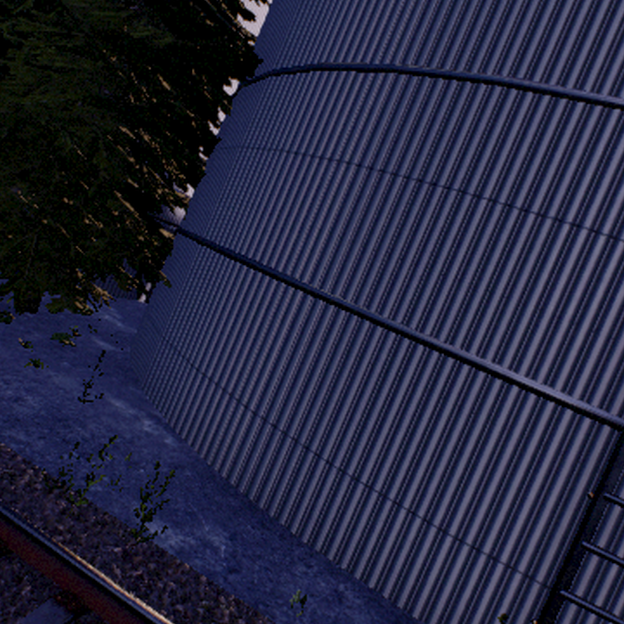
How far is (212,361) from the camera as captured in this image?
8.25 m

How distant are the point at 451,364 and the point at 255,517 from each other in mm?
2996

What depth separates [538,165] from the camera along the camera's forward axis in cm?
610

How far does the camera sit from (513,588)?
19.2 feet

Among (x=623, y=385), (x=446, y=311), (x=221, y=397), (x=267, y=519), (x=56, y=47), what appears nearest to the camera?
(x=623, y=385)

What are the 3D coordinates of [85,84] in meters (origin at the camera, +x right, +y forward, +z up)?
(-3.97, 9.55, 4.01)

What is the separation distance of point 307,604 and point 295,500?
4.91 ft

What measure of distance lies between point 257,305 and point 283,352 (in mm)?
906

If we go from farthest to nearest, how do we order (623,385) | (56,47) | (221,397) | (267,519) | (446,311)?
1. (56,47)
2. (221,397)
3. (267,519)
4. (446,311)
5. (623,385)

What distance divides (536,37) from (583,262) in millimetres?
2669

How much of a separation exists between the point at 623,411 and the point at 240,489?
4.62 meters

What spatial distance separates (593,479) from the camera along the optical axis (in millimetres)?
5696

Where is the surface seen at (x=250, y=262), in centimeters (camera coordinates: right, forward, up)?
(-91, 813, 74)

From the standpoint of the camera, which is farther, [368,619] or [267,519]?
[267,519]

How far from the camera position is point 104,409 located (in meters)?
8.09

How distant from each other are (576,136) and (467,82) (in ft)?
4.77

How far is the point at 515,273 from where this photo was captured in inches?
239

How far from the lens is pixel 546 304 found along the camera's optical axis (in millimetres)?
5907

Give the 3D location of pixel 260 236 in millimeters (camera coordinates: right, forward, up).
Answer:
(-761, 8187, 1135)

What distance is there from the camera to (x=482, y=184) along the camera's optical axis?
6328 millimetres

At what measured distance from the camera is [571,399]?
18.9 feet

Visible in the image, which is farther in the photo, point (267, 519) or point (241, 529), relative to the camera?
point (267, 519)

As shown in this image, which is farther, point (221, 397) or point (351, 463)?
point (221, 397)
